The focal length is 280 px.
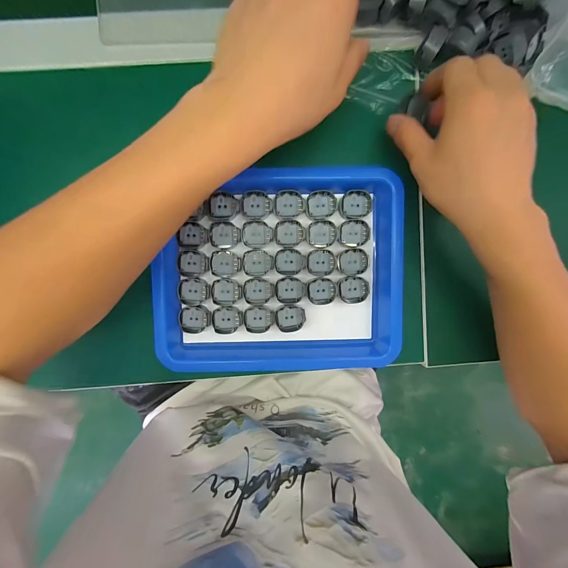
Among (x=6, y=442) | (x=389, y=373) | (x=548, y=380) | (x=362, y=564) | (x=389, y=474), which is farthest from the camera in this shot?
(x=389, y=373)

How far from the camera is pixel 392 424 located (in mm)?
1028

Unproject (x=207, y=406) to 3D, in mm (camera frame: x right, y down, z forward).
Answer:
(-83, 133, 304)

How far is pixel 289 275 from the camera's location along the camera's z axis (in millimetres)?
259

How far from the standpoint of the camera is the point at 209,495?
234mm

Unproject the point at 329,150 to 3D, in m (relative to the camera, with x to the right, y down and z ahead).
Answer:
(0.044, -0.130, 0.272)

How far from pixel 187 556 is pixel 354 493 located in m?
0.130

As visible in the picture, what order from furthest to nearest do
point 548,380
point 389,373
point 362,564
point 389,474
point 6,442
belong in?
point 389,373 > point 389,474 > point 548,380 > point 362,564 > point 6,442

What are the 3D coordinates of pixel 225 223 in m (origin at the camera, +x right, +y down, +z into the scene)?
(-0.053, -0.055, 0.254)

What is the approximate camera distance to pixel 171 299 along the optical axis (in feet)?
0.821

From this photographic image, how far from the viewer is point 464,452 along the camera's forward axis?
3.553 ft

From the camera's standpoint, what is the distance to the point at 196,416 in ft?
0.960

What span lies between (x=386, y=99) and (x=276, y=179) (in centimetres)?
12.5

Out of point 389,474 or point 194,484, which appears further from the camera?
point 389,474

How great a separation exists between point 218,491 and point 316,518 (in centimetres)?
8.6

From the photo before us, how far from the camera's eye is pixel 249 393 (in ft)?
1.139

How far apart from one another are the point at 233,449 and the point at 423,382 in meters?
1.047

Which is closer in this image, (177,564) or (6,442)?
(6,442)

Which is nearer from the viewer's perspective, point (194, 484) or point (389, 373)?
point (194, 484)

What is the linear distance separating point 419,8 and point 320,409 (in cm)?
40.0

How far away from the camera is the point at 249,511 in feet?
0.732

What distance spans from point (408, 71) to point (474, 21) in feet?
0.177

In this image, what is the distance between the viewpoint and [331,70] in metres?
0.166
